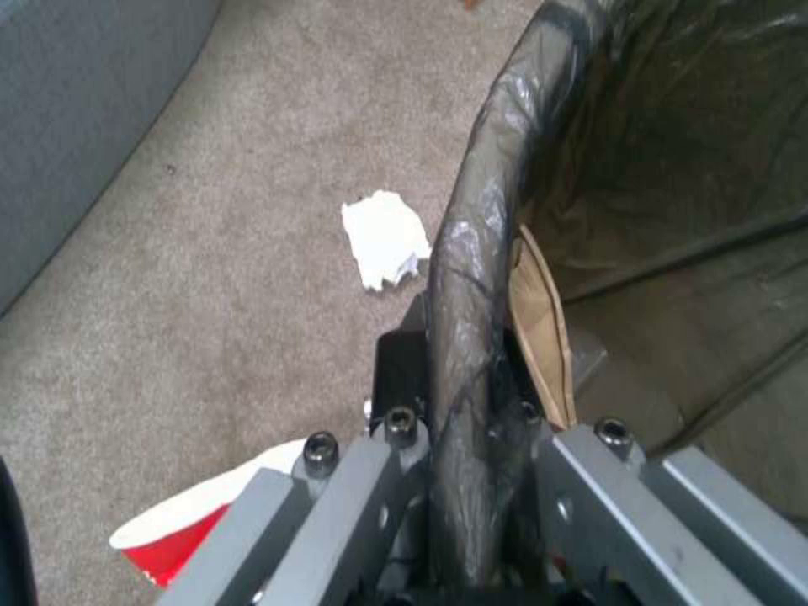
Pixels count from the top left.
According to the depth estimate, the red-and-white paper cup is 31cm from the camera.
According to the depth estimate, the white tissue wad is 51cm from the camera.
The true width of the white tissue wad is 9cm.
